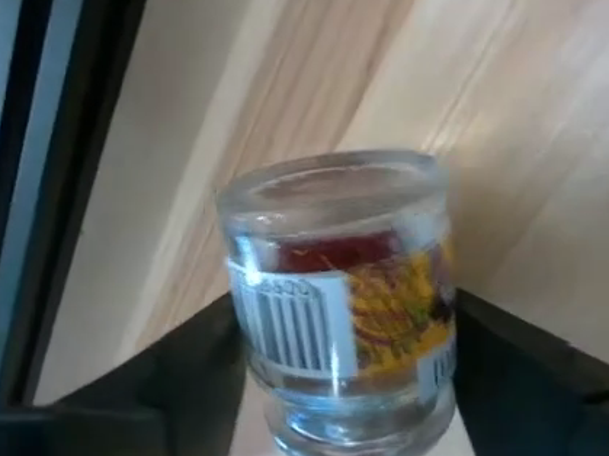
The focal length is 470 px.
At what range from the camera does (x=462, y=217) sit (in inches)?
3.89

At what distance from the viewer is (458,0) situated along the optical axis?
0.279 ft

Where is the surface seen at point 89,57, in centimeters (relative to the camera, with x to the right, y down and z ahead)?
(-4.5, -3.6, 9.8)

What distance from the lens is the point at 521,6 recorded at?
8.3 cm

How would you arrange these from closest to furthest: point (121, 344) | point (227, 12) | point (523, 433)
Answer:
point (523, 433)
point (227, 12)
point (121, 344)

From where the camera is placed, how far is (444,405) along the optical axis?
3.41 inches

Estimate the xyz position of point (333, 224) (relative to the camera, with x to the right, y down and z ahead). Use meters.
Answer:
(0.004, -0.001, 0.071)

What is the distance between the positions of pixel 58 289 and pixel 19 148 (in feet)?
0.146

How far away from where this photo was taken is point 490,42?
0.086m

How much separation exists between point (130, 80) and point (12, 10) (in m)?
0.025

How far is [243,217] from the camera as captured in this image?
7.7cm

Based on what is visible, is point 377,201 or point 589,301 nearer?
point 377,201

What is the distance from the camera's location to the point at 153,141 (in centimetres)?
11.1

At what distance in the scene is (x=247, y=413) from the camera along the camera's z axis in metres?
0.133

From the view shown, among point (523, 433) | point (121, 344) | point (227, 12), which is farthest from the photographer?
point (121, 344)

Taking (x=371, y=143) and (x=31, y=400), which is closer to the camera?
(x=371, y=143)

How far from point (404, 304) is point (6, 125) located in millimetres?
94

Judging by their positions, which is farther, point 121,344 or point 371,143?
point 121,344

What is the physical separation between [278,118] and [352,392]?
5.7cm

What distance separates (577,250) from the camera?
0.095 metres

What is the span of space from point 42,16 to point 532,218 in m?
0.108

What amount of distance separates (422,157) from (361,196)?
25mm

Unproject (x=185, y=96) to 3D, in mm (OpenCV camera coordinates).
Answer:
(-27, -29, 105)
